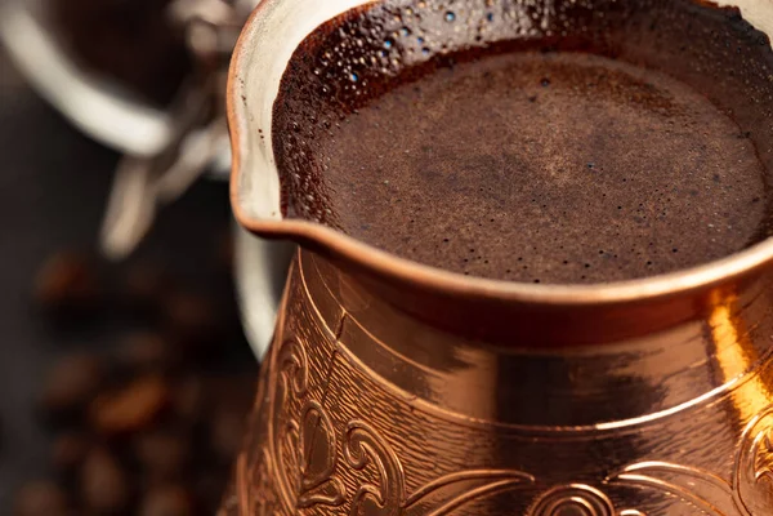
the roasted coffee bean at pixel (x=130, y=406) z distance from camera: 208mm
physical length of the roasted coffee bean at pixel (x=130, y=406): 11mm
